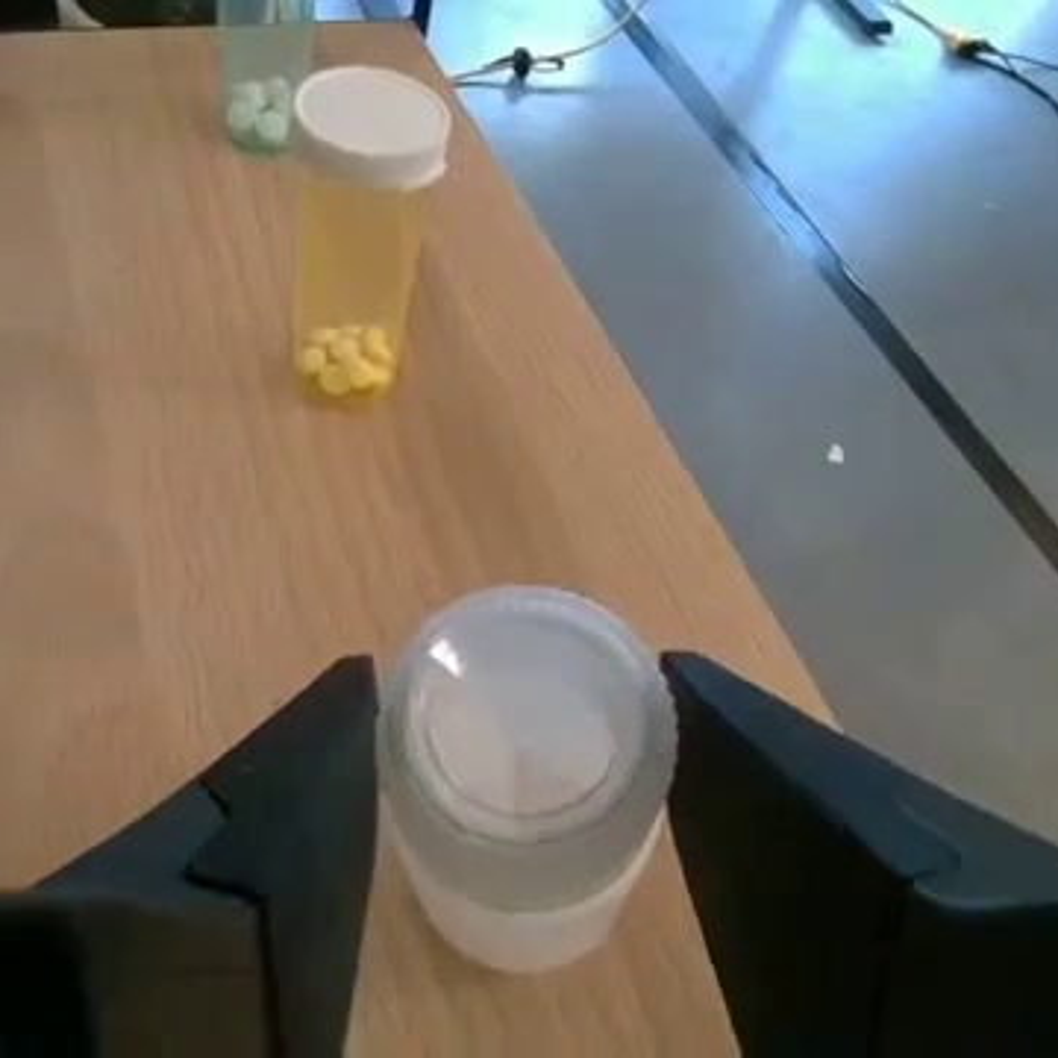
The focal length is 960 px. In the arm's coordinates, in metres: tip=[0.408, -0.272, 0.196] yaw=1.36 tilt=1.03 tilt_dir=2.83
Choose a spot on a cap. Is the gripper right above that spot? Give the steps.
Cap: at (515, 706)
Going straight down, the gripper lands at: (533, 692)
Error right in the image ≈ -0.003 m
Error up in the image ≈ -0.005 m
Image right, in the arm's axes = (cos(yaw), sin(yaw)) = (cos(1.36), sin(1.36)) = (0.209, 0.978)
Image up, in the arm's axes = (-sin(yaw), cos(yaw)) = (-0.978, 0.209)
Move = error right × image right + error up × image up = -0.003 × (0.209, 0.978) + (-0.005) × (-0.978, 0.209) = (0.004, -0.004) m
New position = tip + move = (0.408, -0.272) + (0.004, -0.004) = (0.412, -0.276) m
Length of the move = √(0.004² + (-0.004)²) = 0.006 m
Lined up (within 0.02 m)? 0.006 < 0.02, so yes
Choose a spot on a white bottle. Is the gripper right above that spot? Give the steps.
White bottle: at (527, 780)
Going straight down, the gripper lands at: (533, 692)
Error right in the image ≈ -0.002 m
Error up in the image ≈ -0.012 m
Image right, in the arm's axes = (cos(yaw), sin(yaw)) = (cos(1.36), sin(1.36)) = (0.209, 0.978)
Image up, in the arm's axes = (-sin(yaw), cos(yaw)) = (-0.978, 0.209)
Move = error right × image right + error up × image up = -0.002 × (0.209, 0.978) + (-0.012) × (-0.978, 0.209) = (0.011, -0.004) m
New position = tip + move = (0.408, -0.272) + (0.011, -0.004) = (0.419, -0.276) m
Length of the move = √(0.011² + (-0.004)²) = 0.012 m
Lined up (within 0.02 m)? 0.012 < 0.02, so yes
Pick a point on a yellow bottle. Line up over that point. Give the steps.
Yellow bottle: at (360, 239)
Going straight down, the gripper lands at: (533, 692)
Error right in the image ≈ -0.024 m
Error up in the image ≈ 0.092 m
Image right, in the arm's axes = (cos(yaw), sin(yaw)) = (cos(1.36), sin(1.36)) = (0.209, 0.978)
Image up, in the arm's axes = (-sin(yaw), cos(yaw)) = (-0.978, 0.209)
Move = error right × image right + error up × image up = -0.024 × (0.209, 0.978) + 0.092 × (-0.978, 0.209) = (-0.095, -0.004) m
New position = tip + move = (0.408, -0.272) + (-0.095, -0.004) = (0.313, -0.276) m
Length of the move = √((-0.095)² + (-0.004)²) = 0.095 m
Lined up to begin with (within 0.02 m)? 0.095 ≥ 0.02, so no
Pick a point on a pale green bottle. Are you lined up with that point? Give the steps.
Pale green bottle: at (263, 69)
Going straight down, the gripper lands at: (533, 692)
Error right in the image ≈ -0.052 m
Error up in the image ≈ 0.184 m
Image right, in the arm's axes = (cos(yaw), sin(yaw)) = (cos(1.36), sin(1.36)) = (0.209, 0.978)
Image up, in the arm's axes = (-sin(yaw), cos(yaw)) = (-0.978, 0.209)
Move = error right × image right + error up × image up = -0.052 × (0.209, 0.978) + 0.184 × (-0.978, 0.209) = (-0.191, -0.012) m
New position = tip + move = (0.408, -0.272) + (-0.191, -0.012) = (0.217, -0.284) m
Length of the move = √((-0.191)² + (-0.012)²) = 0.191 m
Lined up (within 0.02 m)? 0.191 ≥ 0.02, so no
